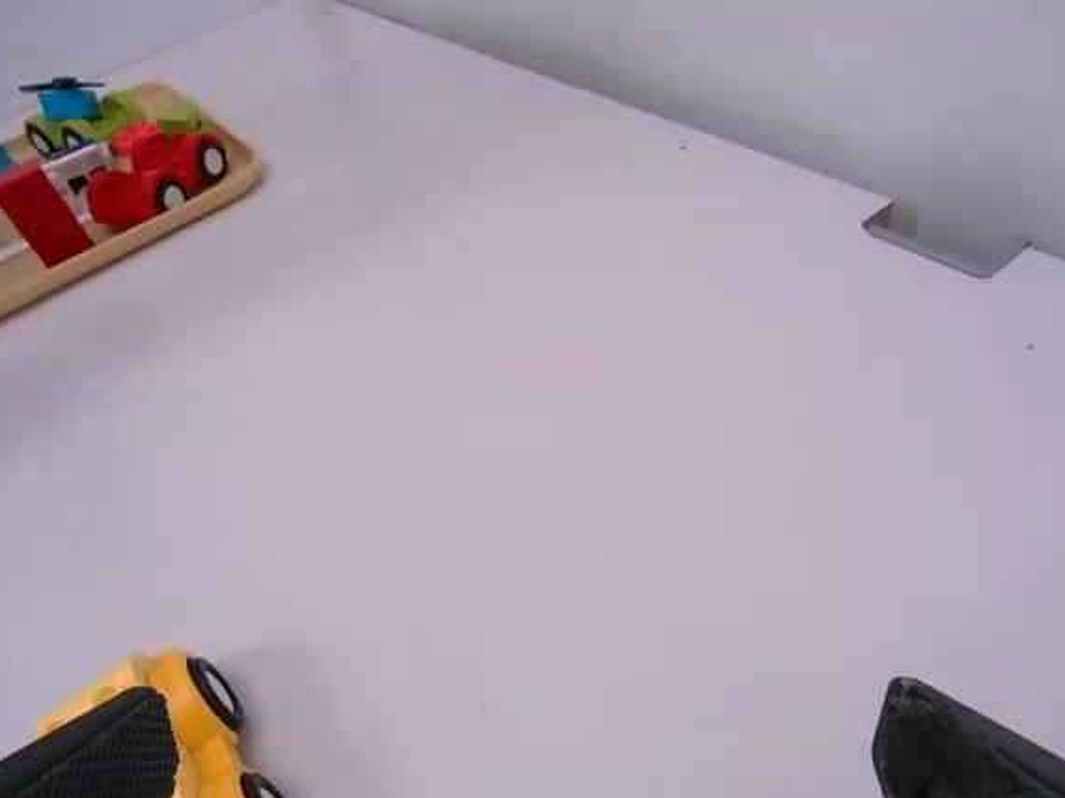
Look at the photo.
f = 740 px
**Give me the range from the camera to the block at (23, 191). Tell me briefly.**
Around 41.9 cm.

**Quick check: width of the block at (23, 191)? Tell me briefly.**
3.0 cm, roughly.

